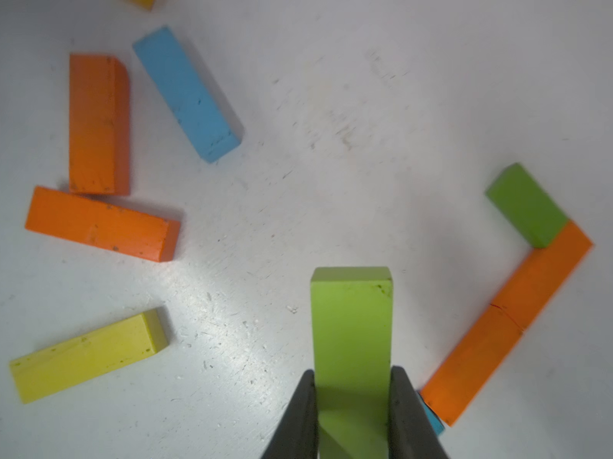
Question: The surface at (378, 93) to the surface at (283, 197), how far? Reply in plain English.
Answer: The segment joining the surface at (378, 93) and the surface at (283, 197) has a length of 0.110 m.

Question: Tell me the distance from the viewpoint to the surface at (378, 93). Reply in plain English.
Answer: Looking through the camera, the surface at (378, 93) is about 0.205 m away.

Question: What is the distance between the camera and the surface at (151, 406)? Reply in plain English.
Answer: Seen from the camera, the surface at (151, 406) lies at a depth of 0.195 m.

Question: Distance, the surface at (563, 113) to the surface at (356, 237)? Reply in plain English.
Answer: The real-world distance between the surface at (563, 113) and the surface at (356, 237) is approximately 0.210 m.

Question: does the camera sit more than 0.1 m from the surface at (462, 216)
Answer: Yes.

